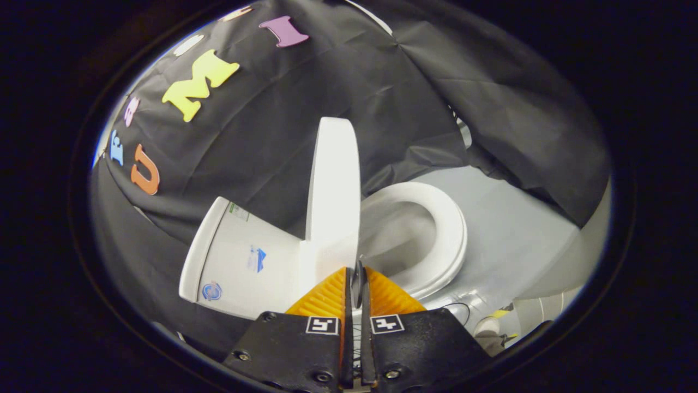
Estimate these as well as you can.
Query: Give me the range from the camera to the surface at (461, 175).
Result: 0.883 meters
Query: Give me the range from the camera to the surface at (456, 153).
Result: 0.950 meters
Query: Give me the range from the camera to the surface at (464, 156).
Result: 0.931 meters
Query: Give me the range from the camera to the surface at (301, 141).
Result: 0.867 meters
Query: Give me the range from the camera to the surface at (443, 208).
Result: 0.357 meters
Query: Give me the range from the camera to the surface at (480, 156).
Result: 0.825 meters
